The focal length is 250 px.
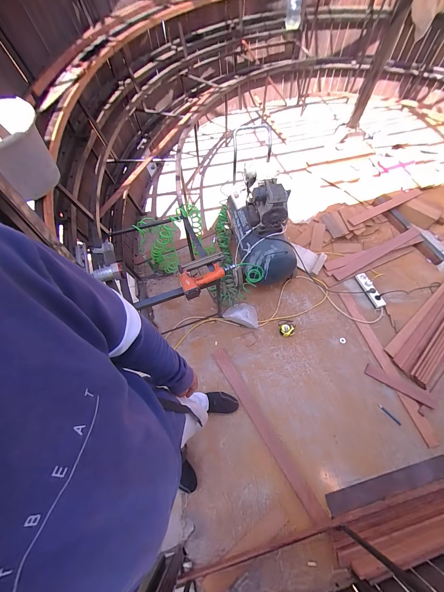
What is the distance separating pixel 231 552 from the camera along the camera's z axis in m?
0.991

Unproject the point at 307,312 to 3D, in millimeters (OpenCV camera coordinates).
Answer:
(507, 98, 1480)

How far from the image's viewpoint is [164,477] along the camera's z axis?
13.34 inches

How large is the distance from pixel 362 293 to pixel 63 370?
1.644 meters

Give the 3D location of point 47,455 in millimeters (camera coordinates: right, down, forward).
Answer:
(-130, 119, 186)

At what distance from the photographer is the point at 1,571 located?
161 millimetres

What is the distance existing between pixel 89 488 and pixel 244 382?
1.121 metres

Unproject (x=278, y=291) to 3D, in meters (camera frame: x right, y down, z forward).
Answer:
(0.352, -0.029, 1.544)

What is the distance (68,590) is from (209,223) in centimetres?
193.1

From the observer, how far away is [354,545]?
3.137 feet

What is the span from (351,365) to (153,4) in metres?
2.733

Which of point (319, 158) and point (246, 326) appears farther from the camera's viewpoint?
point (319, 158)

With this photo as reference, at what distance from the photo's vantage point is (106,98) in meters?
1.617

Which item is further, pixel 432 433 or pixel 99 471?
pixel 432 433

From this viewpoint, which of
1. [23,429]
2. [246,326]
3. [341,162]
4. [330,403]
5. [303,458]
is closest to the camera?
[23,429]

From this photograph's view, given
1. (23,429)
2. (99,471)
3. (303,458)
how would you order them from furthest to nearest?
(303,458) > (99,471) > (23,429)

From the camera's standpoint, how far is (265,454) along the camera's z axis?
1.145 m

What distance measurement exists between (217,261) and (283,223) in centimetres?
45.3

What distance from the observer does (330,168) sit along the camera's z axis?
2.209 meters

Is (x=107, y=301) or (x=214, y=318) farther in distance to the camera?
(x=214, y=318)

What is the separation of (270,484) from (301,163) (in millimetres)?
2342

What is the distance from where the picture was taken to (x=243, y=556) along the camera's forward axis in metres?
0.916

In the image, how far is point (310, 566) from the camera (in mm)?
972
